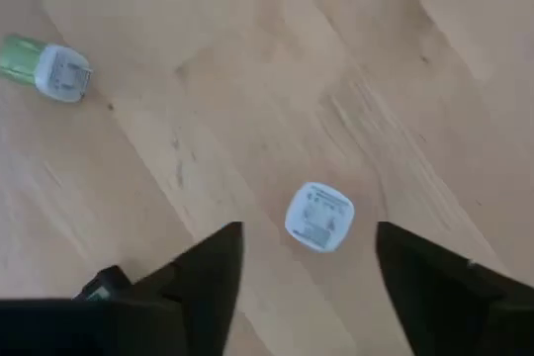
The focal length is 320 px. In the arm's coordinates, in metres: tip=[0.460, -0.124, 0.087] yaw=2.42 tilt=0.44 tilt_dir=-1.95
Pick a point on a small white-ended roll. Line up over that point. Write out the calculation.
Small white-ended roll: at (319, 217)
Going straight down, the gripper lands at: (315, 226)
Error right in the image ~ 0.002 m
Error up in the image ~ 0.005 m
Image right, in the arm's axes = (cos(yaw), sin(yaw)) = (cos(2.42), sin(2.42)) = (-0.751, 0.661)
Image up, in the arm's axes = (-sin(yaw), cos(yaw)) = (-0.661, -0.751)
Move = error right * image right + error up * image up = 0.002 * (-0.751, 0.661) + 0.005 * (-0.661, -0.751) = (-0.005, -0.002) m
New position = tip + move = (0.460, -0.124) + (-0.005, -0.002) = (0.455, -0.126) m
Distance to move = sqrt((-0.005)**2 + (-0.002)**2) = 0.005 m
Already lined up (within 0.02 m)? 0.005 < 0.02, so yes
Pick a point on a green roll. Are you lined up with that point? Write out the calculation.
Green roll: at (20, 58)
Going straight down, the gripper lands at: (315, 226)
Error right in the image ~ -0.148 m
Error up in the image ~ 0.085 m
Image right, in the arm's axes = (cos(yaw), sin(yaw)) = (cos(2.42), sin(2.42)) = (-0.751, 0.661)
Image up, in the arm's axes = (-sin(yaw), cos(yaw)) = (-0.661, -0.751)
Move = error right * image right + error up * image up = -0.148 * (-0.751, 0.661) + 0.085 * (-0.661, -0.751) = (0.055, -0.162) m
New position = tip + move = (0.460, -0.124) + (0.055, -0.162) = (0.515, -0.286) m
Distance to move = sqrt(0.055**2 + (-0.162)**2) = 0.171 m
Lined up (within 0.02 m)? 0.171 >= 0.02, so no
